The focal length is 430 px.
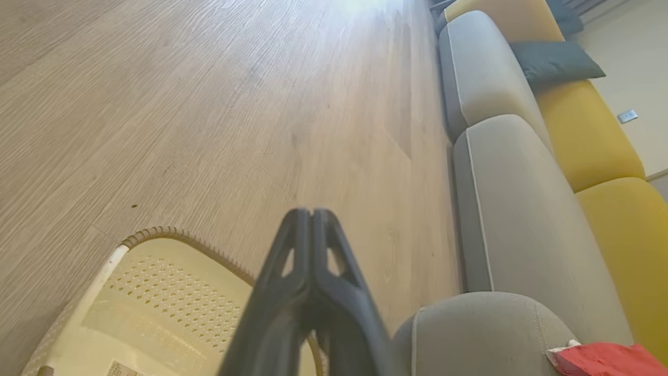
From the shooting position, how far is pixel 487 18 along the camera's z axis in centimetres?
270.5

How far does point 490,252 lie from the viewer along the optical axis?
138.8 centimetres

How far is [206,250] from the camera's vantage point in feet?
1.495

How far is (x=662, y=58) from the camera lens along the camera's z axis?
2.823m

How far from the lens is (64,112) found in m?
0.565

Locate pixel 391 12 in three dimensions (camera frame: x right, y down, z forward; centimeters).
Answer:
(30.4, -95.3, 226.9)

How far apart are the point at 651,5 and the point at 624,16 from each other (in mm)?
193

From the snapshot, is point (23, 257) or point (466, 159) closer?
point (23, 257)

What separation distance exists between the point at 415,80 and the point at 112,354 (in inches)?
72.56

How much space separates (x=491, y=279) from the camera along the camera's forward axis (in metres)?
1.321

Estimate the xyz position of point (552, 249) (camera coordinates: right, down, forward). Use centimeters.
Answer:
(63.9, 17.8, 126.9)

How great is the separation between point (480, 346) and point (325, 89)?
0.804 m

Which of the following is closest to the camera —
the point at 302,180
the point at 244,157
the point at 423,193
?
the point at 244,157

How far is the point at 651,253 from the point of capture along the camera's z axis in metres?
1.715

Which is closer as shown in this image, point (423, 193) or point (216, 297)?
point (216, 297)

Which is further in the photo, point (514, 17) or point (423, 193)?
point (514, 17)

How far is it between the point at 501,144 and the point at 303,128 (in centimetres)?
101.4

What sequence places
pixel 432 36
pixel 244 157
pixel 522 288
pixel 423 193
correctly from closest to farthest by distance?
pixel 244 157 < pixel 522 288 < pixel 423 193 < pixel 432 36

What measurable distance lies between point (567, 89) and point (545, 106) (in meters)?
0.175

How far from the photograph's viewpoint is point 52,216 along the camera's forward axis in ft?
1.639

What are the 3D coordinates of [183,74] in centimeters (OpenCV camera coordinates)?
(-28.5, -21.4, 78.2)

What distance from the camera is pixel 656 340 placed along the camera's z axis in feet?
4.938

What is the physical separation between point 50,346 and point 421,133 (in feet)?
5.200
